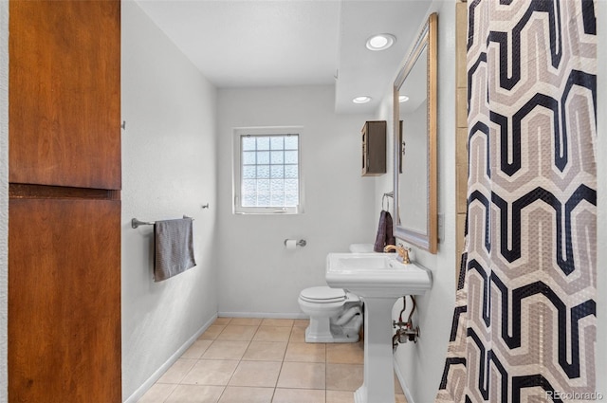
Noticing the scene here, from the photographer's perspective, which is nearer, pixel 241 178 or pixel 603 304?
pixel 603 304

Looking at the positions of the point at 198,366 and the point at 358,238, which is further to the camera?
the point at 358,238

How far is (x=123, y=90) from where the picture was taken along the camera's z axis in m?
1.87

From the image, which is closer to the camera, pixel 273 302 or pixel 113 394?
pixel 113 394

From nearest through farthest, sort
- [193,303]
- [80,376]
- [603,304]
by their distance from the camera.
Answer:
[603,304] → [80,376] → [193,303]

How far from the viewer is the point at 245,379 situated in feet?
7.25

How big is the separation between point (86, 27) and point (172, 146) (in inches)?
57.5

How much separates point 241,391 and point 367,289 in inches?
46.0

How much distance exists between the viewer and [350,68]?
224cm

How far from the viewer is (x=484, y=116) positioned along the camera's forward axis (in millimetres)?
773

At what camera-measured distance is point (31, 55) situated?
806 mm

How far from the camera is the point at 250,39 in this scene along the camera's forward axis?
243 cm

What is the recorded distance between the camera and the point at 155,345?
2.19 metres

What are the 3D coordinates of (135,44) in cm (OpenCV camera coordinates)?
(-104, -97, 198)

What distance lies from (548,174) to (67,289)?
126 centimetres

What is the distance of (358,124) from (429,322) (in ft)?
7.42

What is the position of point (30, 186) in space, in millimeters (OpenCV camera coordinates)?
(-705, -39, 830)

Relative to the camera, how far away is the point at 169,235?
2213mm

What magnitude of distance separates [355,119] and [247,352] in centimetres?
244

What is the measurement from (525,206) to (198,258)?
2744mm

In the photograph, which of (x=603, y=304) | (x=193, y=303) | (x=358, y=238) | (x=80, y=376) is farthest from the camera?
(x=358, y=238)

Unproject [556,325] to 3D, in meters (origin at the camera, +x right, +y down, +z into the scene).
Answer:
(0.47, 0.23, 0.60)

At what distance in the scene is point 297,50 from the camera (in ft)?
8.60
